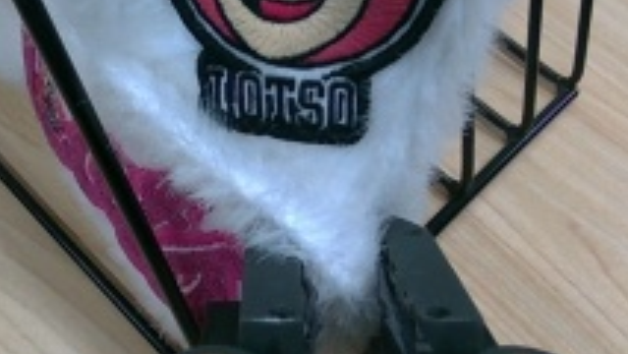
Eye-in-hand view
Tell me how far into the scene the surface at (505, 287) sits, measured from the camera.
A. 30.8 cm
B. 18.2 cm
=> B. 18.2 cm
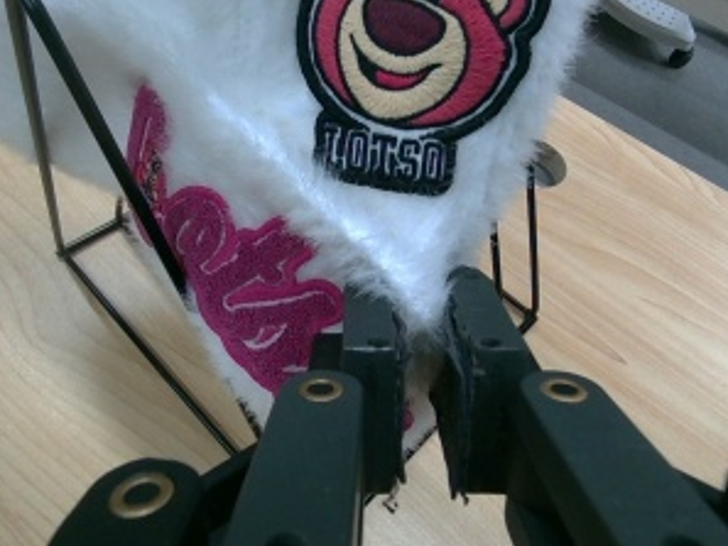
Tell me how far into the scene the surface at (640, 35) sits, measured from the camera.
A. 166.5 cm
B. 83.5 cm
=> A. 166.5 cm
